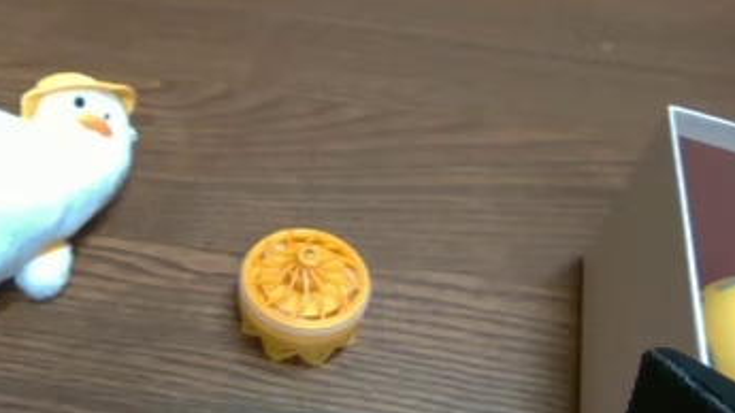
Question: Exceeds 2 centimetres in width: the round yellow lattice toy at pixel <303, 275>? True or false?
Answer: true

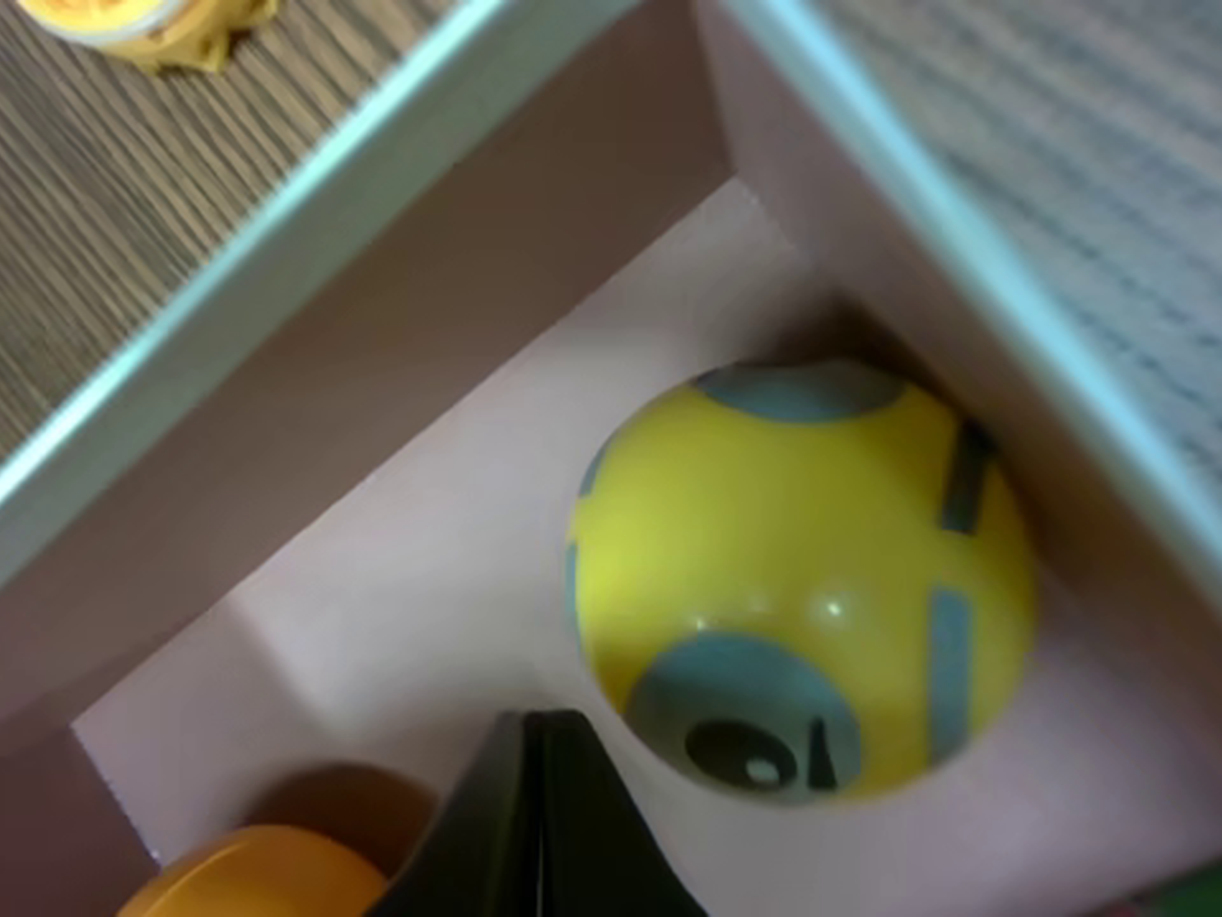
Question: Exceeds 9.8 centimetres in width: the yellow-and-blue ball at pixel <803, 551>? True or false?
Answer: false

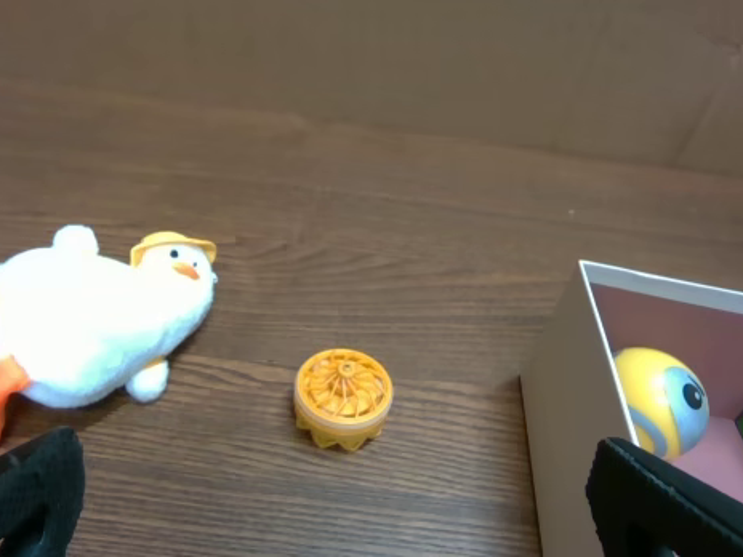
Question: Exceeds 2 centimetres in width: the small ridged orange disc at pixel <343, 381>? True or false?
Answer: true

